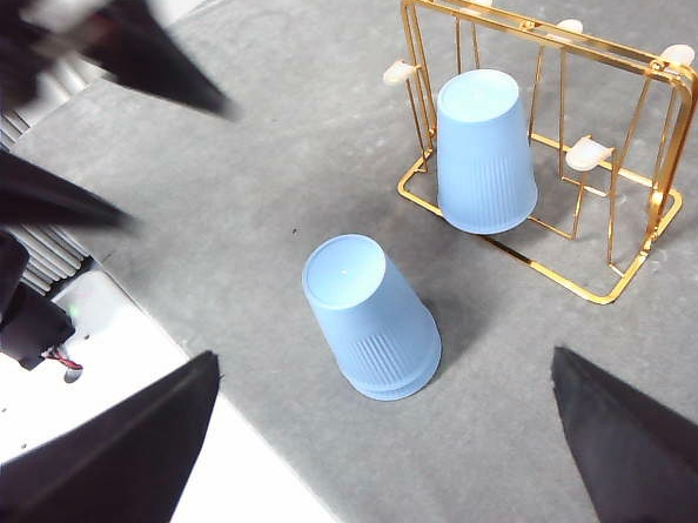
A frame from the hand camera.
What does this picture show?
Two upside-down light blue cups, one hanging on a gold wire rack and one standing on a grey surface, with dark gripper parts around the edges.
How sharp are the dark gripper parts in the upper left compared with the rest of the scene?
They are noticeably blurry, while the rest of the scene is fairly clear.
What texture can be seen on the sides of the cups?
Fine vertical ridges
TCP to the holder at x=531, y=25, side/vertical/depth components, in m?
0.097 m to the right, 0.077 m up and 0.279 m forward, relative to the hand.
